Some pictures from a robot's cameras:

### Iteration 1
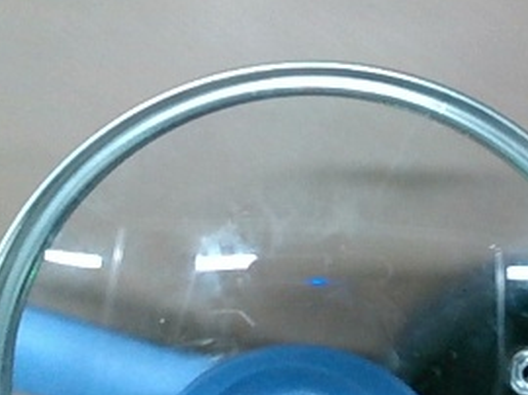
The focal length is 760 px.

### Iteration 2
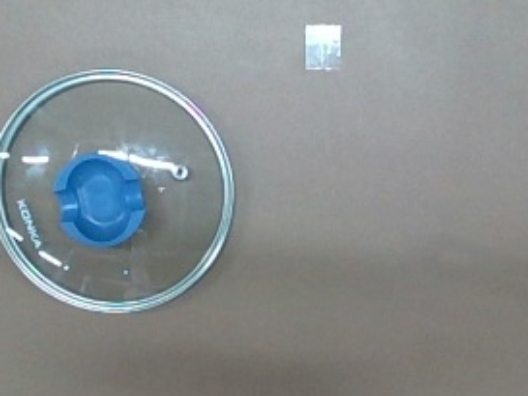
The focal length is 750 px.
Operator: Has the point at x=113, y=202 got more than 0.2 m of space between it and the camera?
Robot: yes
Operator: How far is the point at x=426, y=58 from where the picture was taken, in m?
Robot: 0.523 m
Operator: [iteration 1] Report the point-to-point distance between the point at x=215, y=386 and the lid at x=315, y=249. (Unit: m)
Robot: 0.191 m
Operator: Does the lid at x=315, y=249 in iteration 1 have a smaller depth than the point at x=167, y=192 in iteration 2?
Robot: yes
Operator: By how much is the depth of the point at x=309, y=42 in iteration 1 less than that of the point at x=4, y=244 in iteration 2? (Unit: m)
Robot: 0.181 m
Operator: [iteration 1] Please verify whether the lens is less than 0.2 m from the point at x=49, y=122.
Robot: no
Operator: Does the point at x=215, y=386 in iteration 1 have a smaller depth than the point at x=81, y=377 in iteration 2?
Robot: yes
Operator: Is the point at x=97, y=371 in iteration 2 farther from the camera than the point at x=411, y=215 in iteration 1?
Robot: yes
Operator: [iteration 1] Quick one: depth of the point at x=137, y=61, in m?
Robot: 0.353 m
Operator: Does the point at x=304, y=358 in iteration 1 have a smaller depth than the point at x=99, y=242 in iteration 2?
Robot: yes
